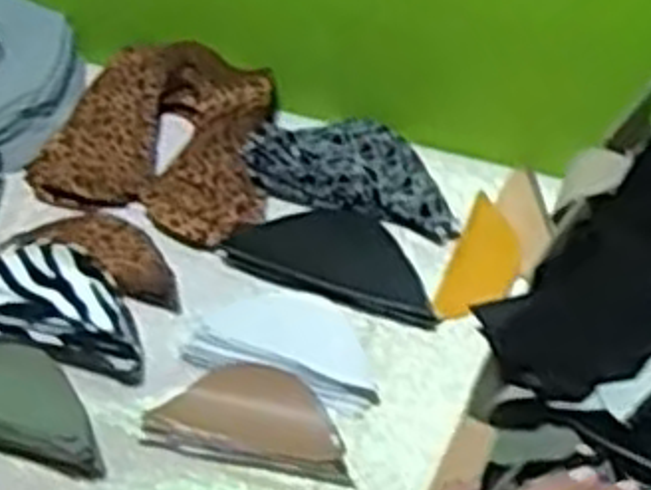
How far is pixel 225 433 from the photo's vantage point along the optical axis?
2.325ft

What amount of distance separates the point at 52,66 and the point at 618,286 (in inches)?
16.67

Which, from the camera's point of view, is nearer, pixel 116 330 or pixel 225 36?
pixel 116 330

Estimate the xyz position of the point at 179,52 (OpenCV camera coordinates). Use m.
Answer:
(-0.105, -0.138, 0.849)

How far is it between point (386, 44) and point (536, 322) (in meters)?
0.237

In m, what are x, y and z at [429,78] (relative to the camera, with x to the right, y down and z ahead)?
(0.069, -0.112, 0.798)

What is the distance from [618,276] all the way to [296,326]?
0.669 ft

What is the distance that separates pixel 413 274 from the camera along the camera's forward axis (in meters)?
0.792

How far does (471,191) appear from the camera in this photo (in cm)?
83.2

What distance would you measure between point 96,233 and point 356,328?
0.184 meters

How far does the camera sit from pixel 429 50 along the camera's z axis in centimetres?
77.8

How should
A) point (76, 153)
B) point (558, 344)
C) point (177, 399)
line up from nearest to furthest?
point (558, 344) → point (177, 399) → point (76, 153)

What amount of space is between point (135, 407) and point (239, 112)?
21.7 centimetres

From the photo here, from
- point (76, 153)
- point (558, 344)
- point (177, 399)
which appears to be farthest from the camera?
point (76, 153)

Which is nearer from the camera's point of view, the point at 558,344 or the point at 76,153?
the point at 558,344

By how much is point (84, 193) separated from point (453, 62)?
0.864ft

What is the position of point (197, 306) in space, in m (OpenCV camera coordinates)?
(-0.083, 0.040, 0.766)

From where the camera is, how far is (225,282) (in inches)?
30.60

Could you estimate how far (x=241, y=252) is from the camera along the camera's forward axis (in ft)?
2.584

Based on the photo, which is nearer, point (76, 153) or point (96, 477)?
point (96, 477)

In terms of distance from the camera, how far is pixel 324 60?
835 mm

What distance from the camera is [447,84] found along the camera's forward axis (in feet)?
2.600

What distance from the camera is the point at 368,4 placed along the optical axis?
77.6 centimetres
